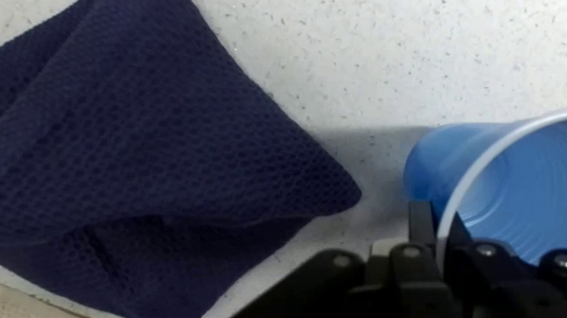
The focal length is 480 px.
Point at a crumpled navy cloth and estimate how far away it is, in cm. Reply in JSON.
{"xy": [136, 121], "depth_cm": 22.4}
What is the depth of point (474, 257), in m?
0.12
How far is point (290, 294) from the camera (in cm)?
11.0
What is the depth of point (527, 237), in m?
0.24
